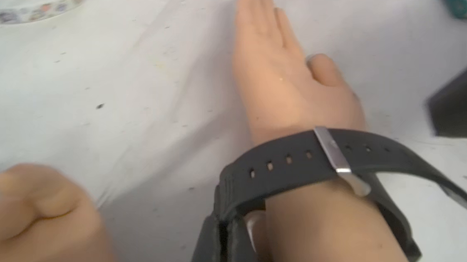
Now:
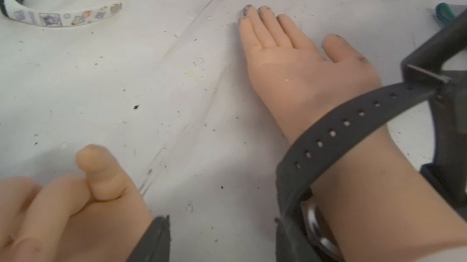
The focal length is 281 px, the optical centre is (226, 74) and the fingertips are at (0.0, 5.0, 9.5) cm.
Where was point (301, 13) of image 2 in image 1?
out of view
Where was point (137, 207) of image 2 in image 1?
[88, 222]
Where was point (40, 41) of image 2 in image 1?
out of view
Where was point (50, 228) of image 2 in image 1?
out of view
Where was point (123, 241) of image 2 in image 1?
out of view
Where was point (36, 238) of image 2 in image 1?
out of view
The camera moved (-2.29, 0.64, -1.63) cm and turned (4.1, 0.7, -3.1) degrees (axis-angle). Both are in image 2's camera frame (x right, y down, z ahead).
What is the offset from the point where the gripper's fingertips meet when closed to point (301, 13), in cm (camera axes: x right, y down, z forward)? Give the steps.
Match in image 1: out of view, so can't triangulate
Depth by eye ≈ 30.5 cm
Right of the camera ≈ 8.1 cm
Down from the camera ≈ -6.2 cm
Offset = (right, down, depth) - fingertips = (8.1, -6.2, 30.5) - (0.0, 5.0, 9.5) = (8.1, -11.2, 21.0) cm
Between the fingers? no
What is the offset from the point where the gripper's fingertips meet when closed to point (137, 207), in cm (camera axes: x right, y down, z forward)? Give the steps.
Match in image 1: (88, 222)
Lens distortion: small
With the camera's turn undone = (88, 222) rotated by (-4.1, -0.7, 3.1) degrees = (69, 241)
Disparity in x = 69 - 137 = -68 px
Pixels from centre = 69 - 226 = -157 px
Depth = (focal length × move right - pixels from centre × move ahead) / disparity = (281 × (-2.29) - (-157) × (-1.63)) / (-68) = (-643.49 - 255.91) / (-68) = -899.4 / (-68) = 13.2 cm
Right of the camera ≈ -4.2 cm
Down from the camera ≈ 5.9 cm
Offset = (right, down, depth) - fingertips = (-4.2, 5.9, 13.2) - (0.0, 5.0, 9.5) = (-4.2, 0.9, 3.7) cm
Between the fingers? no
